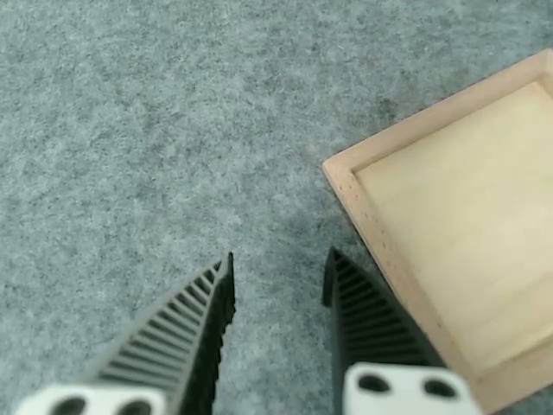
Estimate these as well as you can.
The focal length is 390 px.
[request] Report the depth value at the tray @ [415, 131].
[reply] 0.18 m
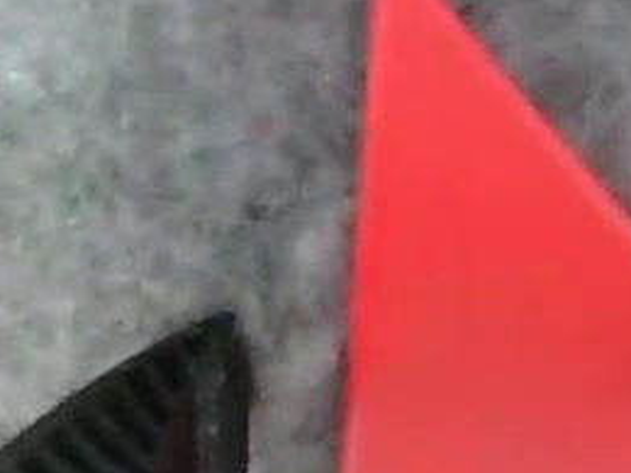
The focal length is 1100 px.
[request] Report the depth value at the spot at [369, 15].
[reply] 0.10 m
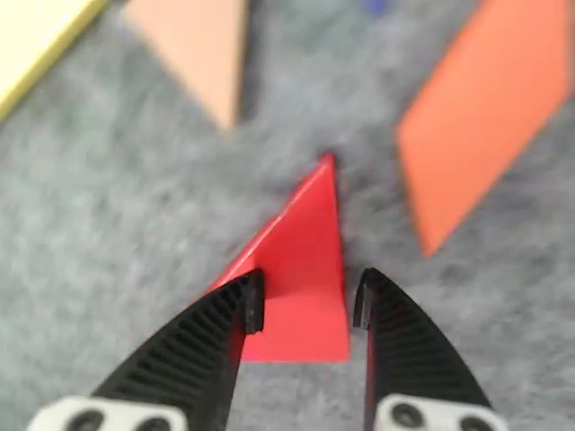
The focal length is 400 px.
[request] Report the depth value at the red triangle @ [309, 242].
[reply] 0.12 m
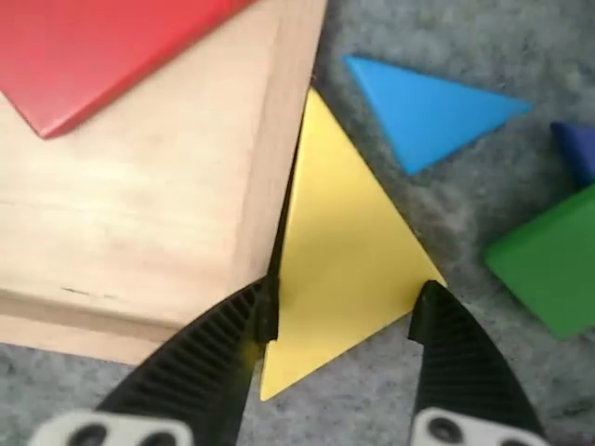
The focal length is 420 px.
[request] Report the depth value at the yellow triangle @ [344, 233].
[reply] 0.12 m
